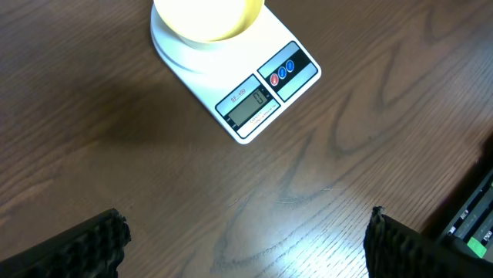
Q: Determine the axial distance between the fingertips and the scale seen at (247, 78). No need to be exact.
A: 25 cm forward.
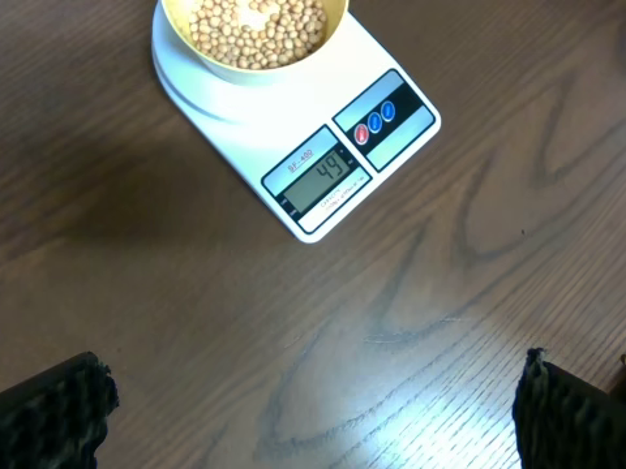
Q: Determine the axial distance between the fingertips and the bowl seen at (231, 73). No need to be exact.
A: 22 cm forward.
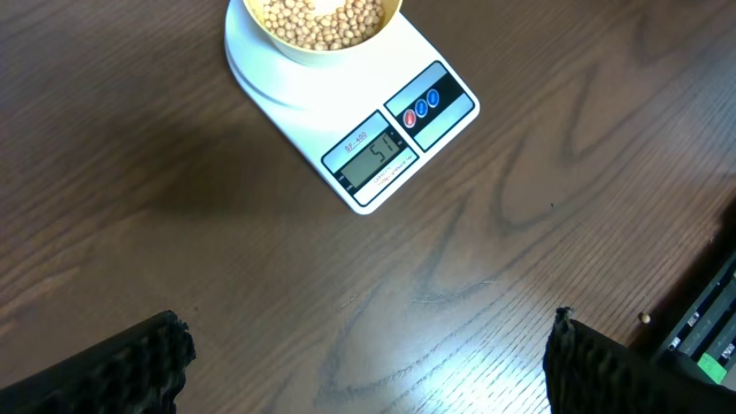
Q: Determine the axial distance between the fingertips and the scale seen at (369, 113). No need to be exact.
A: 25 cm forward.
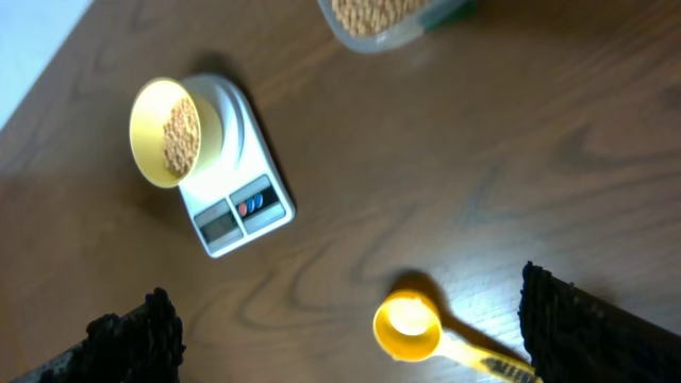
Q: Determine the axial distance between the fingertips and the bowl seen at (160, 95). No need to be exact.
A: 34 cm forward.
